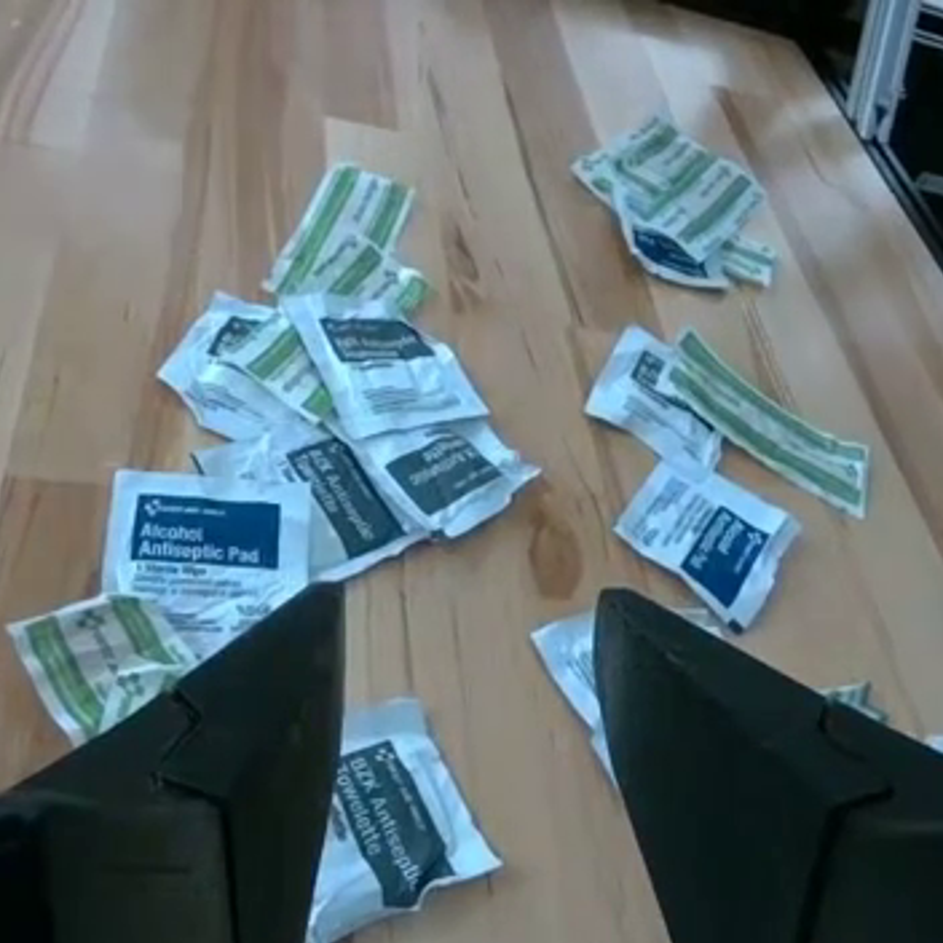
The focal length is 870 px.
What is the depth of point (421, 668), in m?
0.225
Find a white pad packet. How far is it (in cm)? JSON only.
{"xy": [202, 534], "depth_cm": 22.6}
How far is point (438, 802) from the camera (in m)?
0.204
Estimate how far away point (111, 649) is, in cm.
19.3
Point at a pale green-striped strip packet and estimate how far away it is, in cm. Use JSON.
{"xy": [103, 652], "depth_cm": 19.2}
